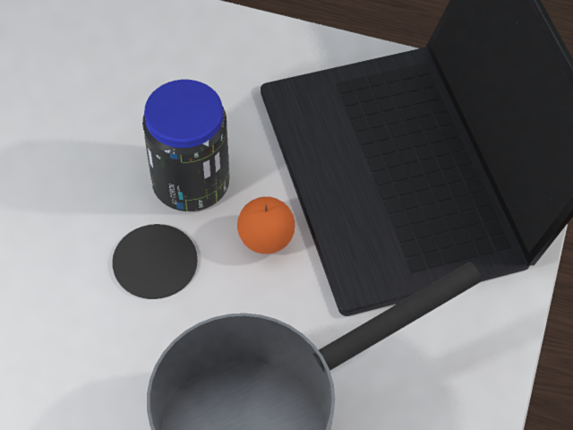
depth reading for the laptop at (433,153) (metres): 1.30
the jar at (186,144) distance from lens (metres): 1.16
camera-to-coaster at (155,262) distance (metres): 1.23
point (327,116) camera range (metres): 1.32
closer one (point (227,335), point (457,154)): point (227,335)
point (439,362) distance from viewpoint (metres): 1.17
